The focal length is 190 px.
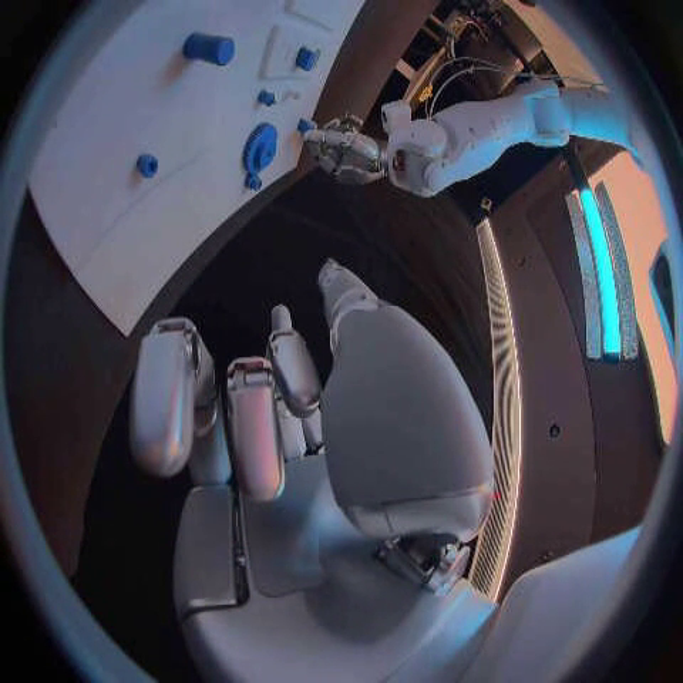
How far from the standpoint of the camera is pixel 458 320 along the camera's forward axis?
115.7cm

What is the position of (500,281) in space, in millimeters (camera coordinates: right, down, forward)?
(1647, -480, 1470)

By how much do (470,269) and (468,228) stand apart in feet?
2.662

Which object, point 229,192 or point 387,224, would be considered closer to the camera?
point 229,192

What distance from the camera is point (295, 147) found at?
0.288 m

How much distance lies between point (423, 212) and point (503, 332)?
106.1 cm

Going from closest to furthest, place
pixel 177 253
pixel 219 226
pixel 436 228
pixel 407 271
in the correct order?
pixel 177 253 → pixel 219 226 → pixel 407 271 → pixel 436 228

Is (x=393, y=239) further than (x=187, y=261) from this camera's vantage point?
Yes

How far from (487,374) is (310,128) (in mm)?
1600

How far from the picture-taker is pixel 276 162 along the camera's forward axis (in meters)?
0.272

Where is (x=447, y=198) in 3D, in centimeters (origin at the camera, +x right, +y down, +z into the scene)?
(132.7, -135.6, 181.6)

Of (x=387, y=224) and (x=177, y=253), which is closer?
(x=177, y=253)

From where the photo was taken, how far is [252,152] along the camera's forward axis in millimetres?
187

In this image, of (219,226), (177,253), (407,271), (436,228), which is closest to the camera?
(177,253)

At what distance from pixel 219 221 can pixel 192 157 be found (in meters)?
0.112

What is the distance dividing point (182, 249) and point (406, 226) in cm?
127.8

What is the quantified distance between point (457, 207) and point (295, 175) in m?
2.480

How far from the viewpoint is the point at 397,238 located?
1.056 metres

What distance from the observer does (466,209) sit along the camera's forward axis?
207.6cm

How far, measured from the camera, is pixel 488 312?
1.471m

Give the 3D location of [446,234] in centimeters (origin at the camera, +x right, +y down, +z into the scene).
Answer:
(98.2, -76.2, 144.5)

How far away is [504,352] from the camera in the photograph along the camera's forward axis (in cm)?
120.1

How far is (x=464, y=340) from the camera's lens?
1.133 m
